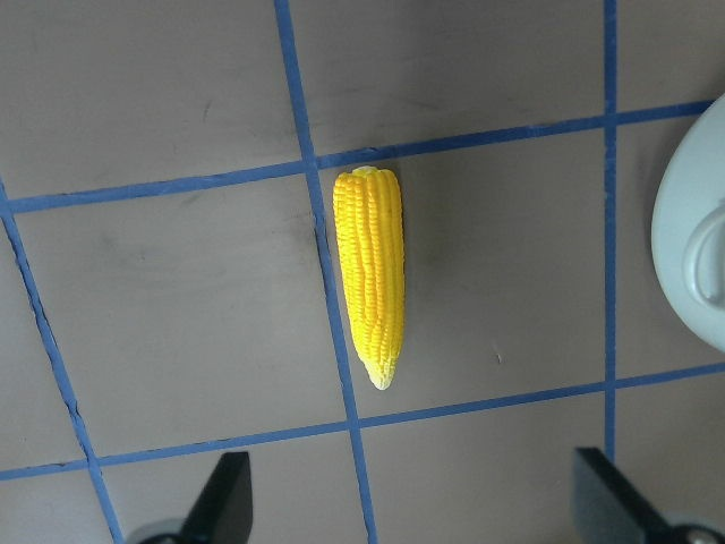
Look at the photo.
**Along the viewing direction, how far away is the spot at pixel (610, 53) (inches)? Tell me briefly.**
The depth at the spot at pixel (610, 53) is 15.8 inches.

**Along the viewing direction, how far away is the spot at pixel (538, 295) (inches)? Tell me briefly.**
The depth at the spot at pixel (538, 295) is 17.9 inches.

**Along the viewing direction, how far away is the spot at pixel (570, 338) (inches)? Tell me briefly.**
The depth at the spot at pixel (570, 338) is 18.5 inches.

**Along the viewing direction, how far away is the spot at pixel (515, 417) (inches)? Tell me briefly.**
The depth at the spot at pixel (515, 417) is 19.3 inches.

